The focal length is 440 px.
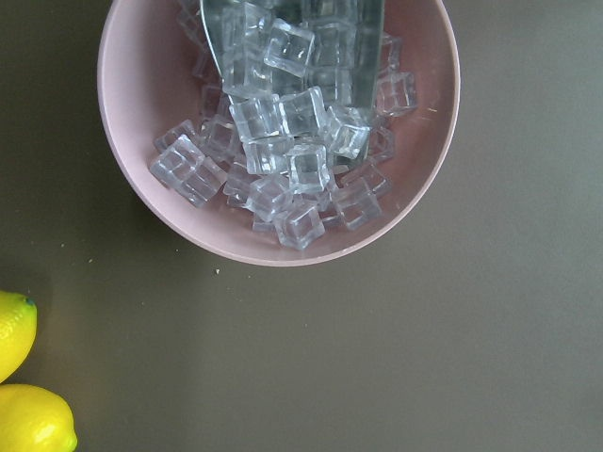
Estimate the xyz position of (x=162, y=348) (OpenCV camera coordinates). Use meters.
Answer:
(-0.114, 0.101, 0.353)

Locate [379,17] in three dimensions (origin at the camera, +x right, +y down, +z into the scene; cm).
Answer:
(4.1, -11.1, 23.2)

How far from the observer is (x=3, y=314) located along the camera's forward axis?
11.88 inches

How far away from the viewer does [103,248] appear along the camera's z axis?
1.119ft

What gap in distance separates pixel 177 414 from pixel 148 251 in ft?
0.454

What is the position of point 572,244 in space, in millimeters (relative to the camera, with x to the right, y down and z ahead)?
(225, 17, 363)

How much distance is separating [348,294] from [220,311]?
0.342 ft

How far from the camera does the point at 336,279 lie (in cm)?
35.5

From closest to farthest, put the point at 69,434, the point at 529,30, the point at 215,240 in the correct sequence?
the point at 215,240
the point at 69,434
the point at 529,30

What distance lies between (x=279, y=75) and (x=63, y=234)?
0.704ft

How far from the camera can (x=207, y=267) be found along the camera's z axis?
34.8cm

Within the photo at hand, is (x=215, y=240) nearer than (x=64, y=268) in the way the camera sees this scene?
Yes

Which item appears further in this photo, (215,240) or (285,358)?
(285,358)

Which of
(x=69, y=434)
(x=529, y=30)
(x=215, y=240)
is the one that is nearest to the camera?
(x=215, y=240)

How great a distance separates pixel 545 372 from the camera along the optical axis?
0.375 m

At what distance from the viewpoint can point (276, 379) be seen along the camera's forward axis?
362 mm

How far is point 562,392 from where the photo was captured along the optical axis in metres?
0.379

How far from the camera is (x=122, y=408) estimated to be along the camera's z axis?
0.357 meters

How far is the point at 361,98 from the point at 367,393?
0.805ft

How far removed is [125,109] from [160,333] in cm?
18.4

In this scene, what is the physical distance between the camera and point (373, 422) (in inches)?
14.64

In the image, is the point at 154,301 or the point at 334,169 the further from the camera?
the point at 154,301

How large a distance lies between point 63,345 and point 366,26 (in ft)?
1.065
